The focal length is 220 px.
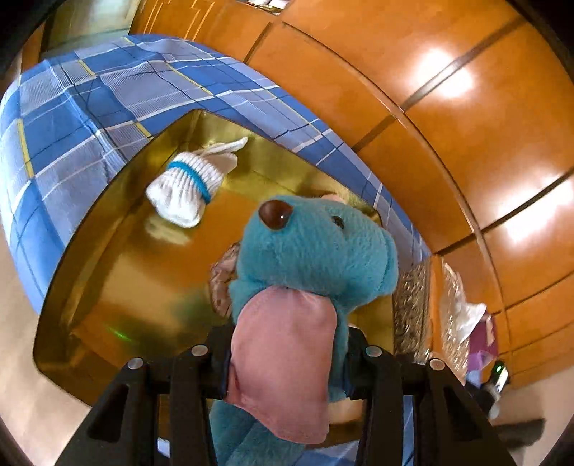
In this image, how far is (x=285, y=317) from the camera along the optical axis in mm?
79

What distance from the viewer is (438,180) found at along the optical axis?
0.417 meters

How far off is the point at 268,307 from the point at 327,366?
0.032 meters

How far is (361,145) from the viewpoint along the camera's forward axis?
1.538 feet

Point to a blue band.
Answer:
[196,176]

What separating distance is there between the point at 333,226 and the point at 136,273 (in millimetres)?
154

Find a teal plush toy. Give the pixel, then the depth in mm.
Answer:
(316, 251), 83 mm

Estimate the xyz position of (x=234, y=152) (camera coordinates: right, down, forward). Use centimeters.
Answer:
(-6.0, -11.7, 24.1)

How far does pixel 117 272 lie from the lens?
13.8 cm

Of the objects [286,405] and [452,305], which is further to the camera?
[452,305]

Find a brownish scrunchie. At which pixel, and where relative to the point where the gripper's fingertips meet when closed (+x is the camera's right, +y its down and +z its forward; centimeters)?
(221, 283), offset (-5.0, -0.8, 3.8)

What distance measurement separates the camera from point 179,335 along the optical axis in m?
0.148

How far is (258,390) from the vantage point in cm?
6.8

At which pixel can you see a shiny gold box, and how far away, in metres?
(108, 287), 0.129 metres

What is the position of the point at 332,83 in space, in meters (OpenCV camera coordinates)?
(0.110, -0.388, 0.396)

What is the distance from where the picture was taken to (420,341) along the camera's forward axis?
0.603 ft

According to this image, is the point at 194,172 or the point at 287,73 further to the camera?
the point at 287,73

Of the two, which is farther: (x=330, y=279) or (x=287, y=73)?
(x=287, y=73)

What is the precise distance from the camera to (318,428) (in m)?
0.062

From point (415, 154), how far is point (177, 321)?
546 millimetres

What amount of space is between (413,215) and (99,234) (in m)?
0.622
